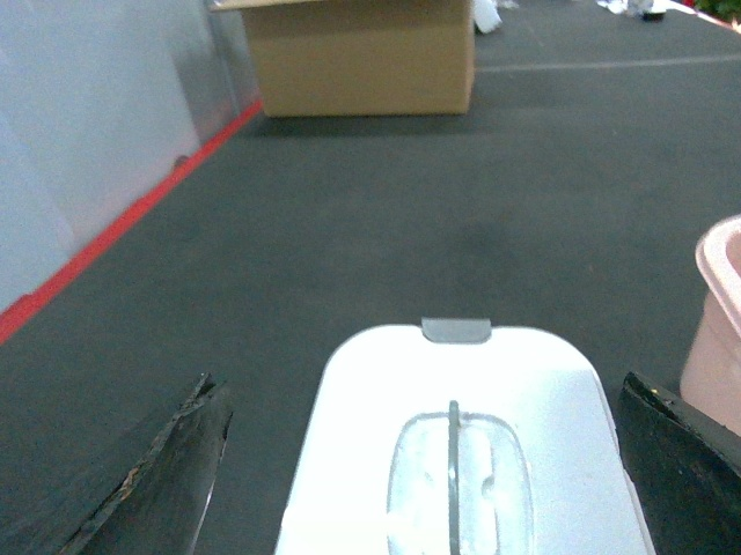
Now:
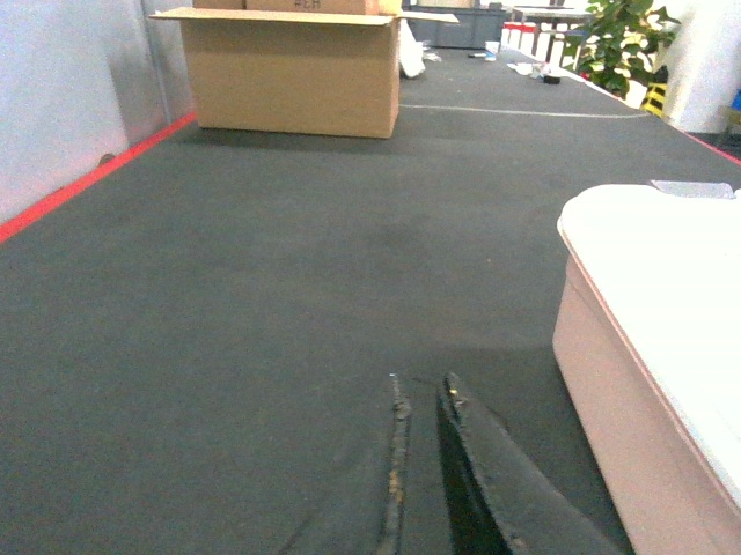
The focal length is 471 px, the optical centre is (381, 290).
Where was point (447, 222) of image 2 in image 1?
[537, 217]
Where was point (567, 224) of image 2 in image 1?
[713, 261]
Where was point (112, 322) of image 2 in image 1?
[190, 355]
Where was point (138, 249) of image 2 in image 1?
[212, 266]
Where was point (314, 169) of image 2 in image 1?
[386, 158]
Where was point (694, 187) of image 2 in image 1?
out of view
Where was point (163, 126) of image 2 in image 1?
[233, 119]
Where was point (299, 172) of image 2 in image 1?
[370, 163]
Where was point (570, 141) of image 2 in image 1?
[680, 98]
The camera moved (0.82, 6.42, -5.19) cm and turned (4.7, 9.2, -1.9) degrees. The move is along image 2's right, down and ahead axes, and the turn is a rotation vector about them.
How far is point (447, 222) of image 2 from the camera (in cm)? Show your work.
Match in image 1: (537, 217)
Lens distortion: small
Corrected for the turn = (537, 217) rotated by (-4.7, -9.2, 1.9) degrees = (457, 262)
Disparity in y = 262 − 222 = 40 px
Pixels from centre = 262 − 290 = -28 px
Depth = (focal length × move down − pixels from centre × move ahead) ÷ disparity = (471 × 6.42 − (-28) × (-5.19)) ÷ 40 = (3023.82 − 145.32) ÷ 40 = 2878.5 ÷ 40 = 72.0 cm
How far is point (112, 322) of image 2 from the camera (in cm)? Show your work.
Match in image 1: (190, 355)
Lens distortion: small
Corrected for the turn = (190, 355) rotated by (-4.7, -9.2, 1.9) degrees = (88, 394)
Disparity in y = 394 − 322 = 72 px
Pixels from centre = 394 − 290 = 104 px
Depth = (focal length × move down − pixels from centre × move ahead) ÷ disparity = (471 × 6.42 − 104 × (-5.19)) ÷ 72 = (3023.82 − (-539.76)) ÷ 72 = 3563.58 ÷ 72 = 49.5 cm
